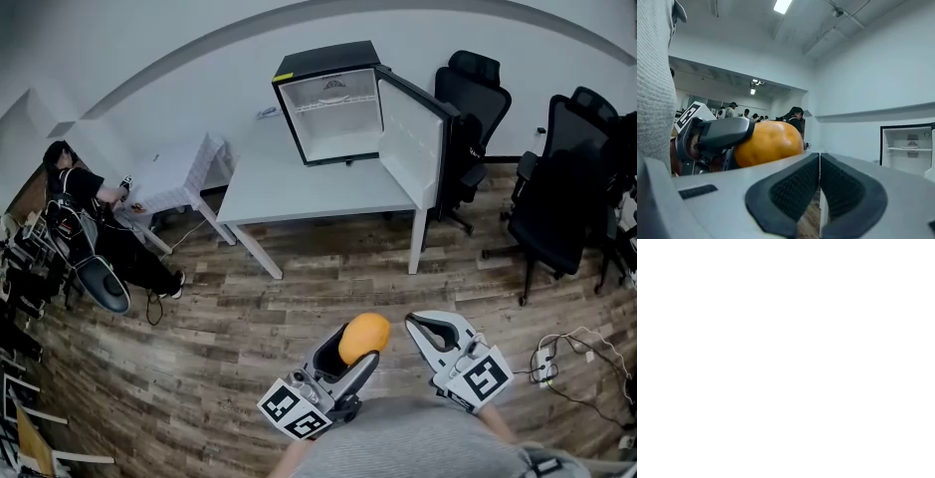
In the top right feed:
For point (821,51) versus the orange at pixel (769,144), the deeper object is point (821,51).
The distance between the lens and point (852,17) is 122 cm.
Of point (834,79) and point (898,21), the one in front from the camera's view is point (898,21).
Between the orange at pixel (769,144) and point (818,123), the distance is 275 cm.
